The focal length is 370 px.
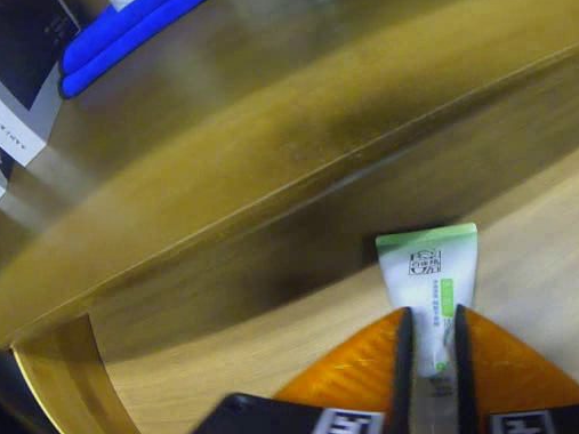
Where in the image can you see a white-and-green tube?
(427,286)

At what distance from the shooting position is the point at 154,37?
0.736 ft

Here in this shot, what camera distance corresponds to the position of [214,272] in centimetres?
25.8

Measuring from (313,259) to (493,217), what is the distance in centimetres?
11.1

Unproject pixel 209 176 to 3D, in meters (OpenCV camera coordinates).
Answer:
(-0.029, -0.015, 0.129)

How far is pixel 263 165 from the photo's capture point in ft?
0.393

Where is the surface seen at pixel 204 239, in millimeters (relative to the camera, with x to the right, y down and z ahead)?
(-28, 9, 120)

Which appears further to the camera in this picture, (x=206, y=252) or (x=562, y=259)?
(x=562, y=259)

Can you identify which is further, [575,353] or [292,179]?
[575,353]

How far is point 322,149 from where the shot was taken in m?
0.112

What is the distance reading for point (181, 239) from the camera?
0.122 metres

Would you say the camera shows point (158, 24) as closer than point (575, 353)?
No

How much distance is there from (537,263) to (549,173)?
0.066m

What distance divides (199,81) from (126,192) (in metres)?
0.066

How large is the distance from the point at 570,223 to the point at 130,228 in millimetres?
216

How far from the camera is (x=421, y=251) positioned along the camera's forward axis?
0.183 metres

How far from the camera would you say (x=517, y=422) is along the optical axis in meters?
0.061

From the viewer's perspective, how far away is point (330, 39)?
0.457 ft
